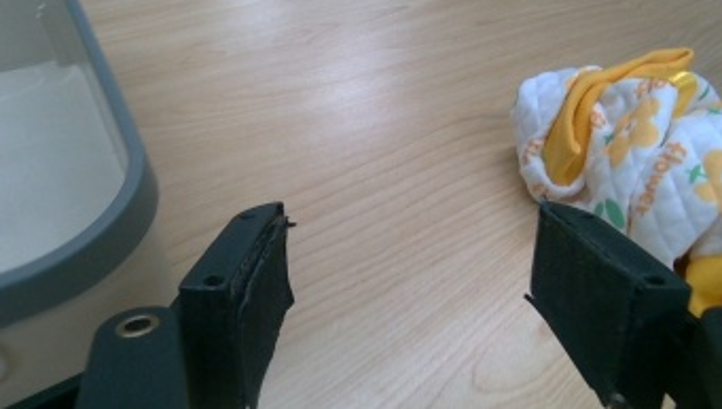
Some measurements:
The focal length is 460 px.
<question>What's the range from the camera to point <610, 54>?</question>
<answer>0.378m.</answer>
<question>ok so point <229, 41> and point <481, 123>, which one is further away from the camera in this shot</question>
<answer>Point <229, 41>.</answer>
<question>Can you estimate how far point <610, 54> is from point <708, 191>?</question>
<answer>0.239m.</answer>
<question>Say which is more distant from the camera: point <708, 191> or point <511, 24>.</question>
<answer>Point <511, 24>.</answer>
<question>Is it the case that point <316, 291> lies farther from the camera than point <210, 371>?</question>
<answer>Yep.</answer>
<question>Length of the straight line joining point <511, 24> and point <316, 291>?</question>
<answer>0.311m.</answer>
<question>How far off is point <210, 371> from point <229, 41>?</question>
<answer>0.331m.</answer>
